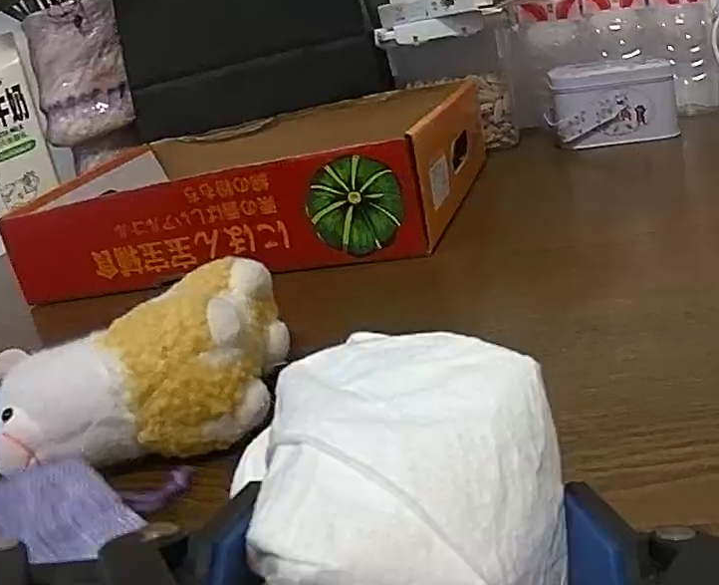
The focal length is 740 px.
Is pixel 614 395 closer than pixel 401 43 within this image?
Yes

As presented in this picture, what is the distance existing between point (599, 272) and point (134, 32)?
0.541m

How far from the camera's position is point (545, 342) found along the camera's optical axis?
0.304m

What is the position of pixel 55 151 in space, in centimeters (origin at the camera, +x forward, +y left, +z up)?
(77.2, 34.2, 15.8)

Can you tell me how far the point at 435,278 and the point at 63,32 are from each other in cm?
52.4

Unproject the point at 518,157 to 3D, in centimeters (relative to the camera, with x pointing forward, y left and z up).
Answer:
(60.6, -13.2, 11.4)

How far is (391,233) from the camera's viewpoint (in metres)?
0.429

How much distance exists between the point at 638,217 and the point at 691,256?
0.231ft

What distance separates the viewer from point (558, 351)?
0.294 m

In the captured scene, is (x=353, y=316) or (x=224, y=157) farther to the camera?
(x=224, y=157)

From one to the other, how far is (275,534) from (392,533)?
1.9cm

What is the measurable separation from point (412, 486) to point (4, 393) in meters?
0.205

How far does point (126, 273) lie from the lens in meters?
0.499

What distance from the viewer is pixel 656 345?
0.909 ft

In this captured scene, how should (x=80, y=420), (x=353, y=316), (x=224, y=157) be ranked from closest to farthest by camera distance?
(x=80, y=420) → (x=353, y=316) → (x=224, y=157)

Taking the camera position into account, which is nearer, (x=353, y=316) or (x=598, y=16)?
(x=353, y=316)

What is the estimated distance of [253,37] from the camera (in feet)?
2.154

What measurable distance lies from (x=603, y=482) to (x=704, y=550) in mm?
130

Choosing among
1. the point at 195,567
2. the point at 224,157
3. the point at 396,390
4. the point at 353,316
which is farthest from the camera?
the point at 224,157

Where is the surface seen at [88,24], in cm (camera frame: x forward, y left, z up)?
(69.1, 28.1, 27.5)

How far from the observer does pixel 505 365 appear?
14.7 centimetres

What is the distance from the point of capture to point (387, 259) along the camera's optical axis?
43.7 centimetres

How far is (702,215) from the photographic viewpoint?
0.397m
